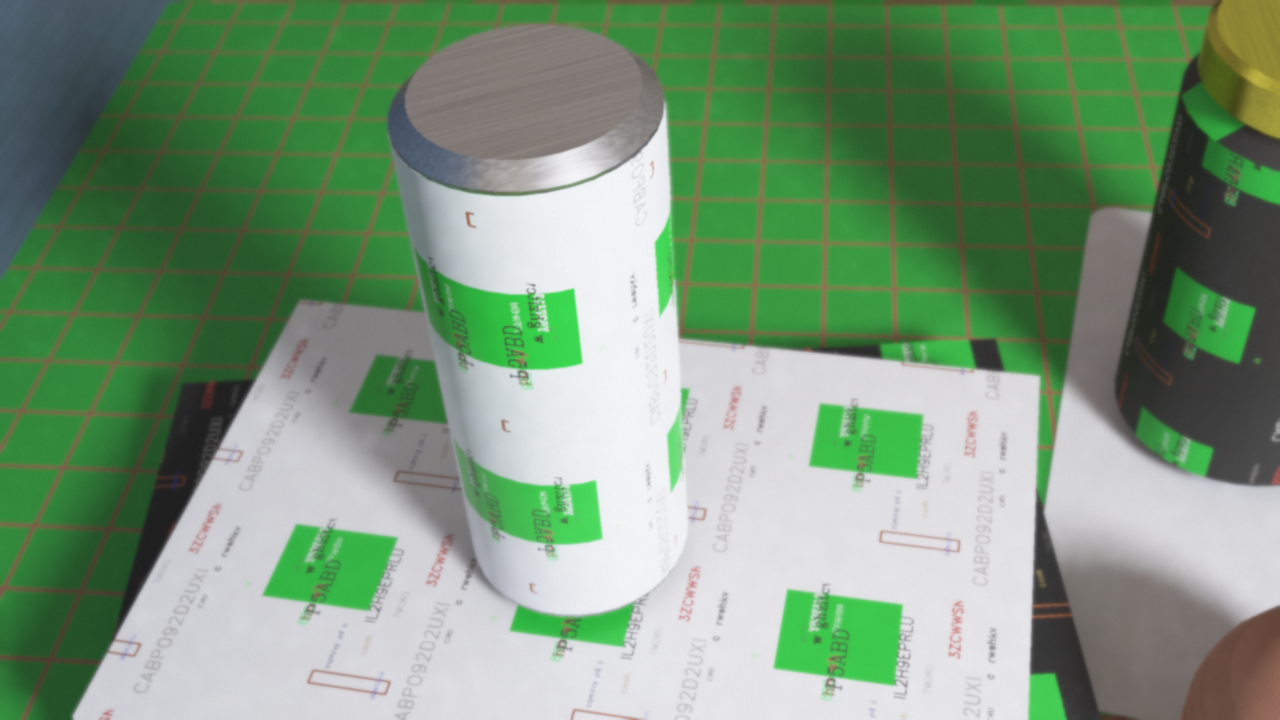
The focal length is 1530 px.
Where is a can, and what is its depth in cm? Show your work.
Location: (551, 307)
Edge pixels: (432, 345), (675, 295)
Span in pixels = √((675 − 432)² + (345 − 295)²) = 248 px
Physical span ≈ 5.1 cm
Depth = focal length × physical span ÷ span in pixels = 1530 × 5.1 ÷ 248 = 31.5 cm
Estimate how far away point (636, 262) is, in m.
0.295
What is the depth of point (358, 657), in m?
0.360
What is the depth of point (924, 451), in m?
0.397
